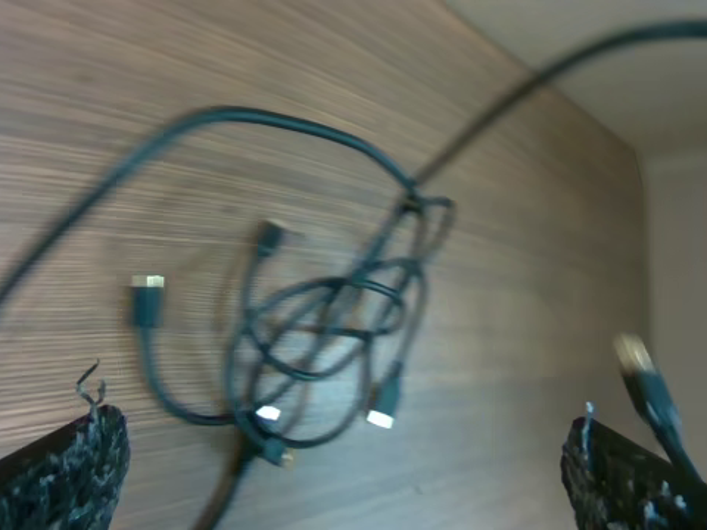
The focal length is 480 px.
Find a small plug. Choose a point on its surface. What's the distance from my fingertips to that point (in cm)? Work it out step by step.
Where the fingertips would meet: pixel (348, 435), depth ≈ 9.5 cm
Small plug: pixel (148, 286), depth ≈ 26.9 cm
Ahead = object depth - fingertip depth = 26.9 - 9.5 = 17.4 cm
Right of the fingertips ≈ -11.5 cm
Down from the fingertips ≈ -2.2 cm
Straight-line distance = √(ahead² + right² + down²) = √(17.4² + (-11.5)² + (-2.2)²) = 21.0 cm
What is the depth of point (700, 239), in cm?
84.7
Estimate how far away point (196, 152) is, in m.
0.294
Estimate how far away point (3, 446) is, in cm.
21.9
